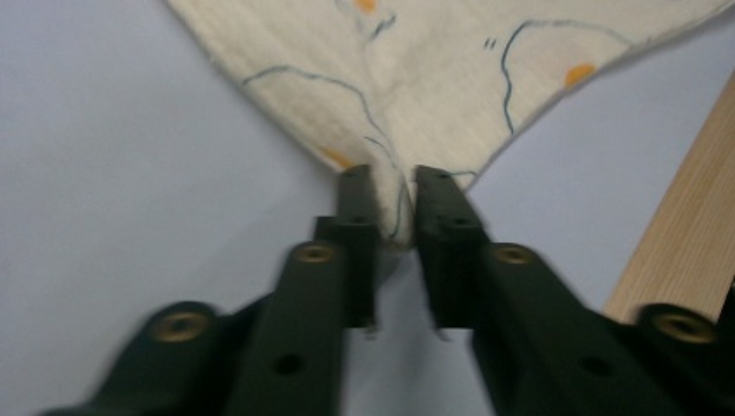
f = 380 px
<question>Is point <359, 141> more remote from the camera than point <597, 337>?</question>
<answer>Yes</answer>
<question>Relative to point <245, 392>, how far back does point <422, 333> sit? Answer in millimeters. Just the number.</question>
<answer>63</answer>
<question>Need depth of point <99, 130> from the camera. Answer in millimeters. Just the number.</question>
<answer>115</answer>
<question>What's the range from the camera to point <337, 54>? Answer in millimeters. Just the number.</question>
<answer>134</answer>
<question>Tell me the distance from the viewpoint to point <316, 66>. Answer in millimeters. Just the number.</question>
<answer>130</answer>
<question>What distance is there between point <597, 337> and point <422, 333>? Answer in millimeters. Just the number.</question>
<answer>61</answer>
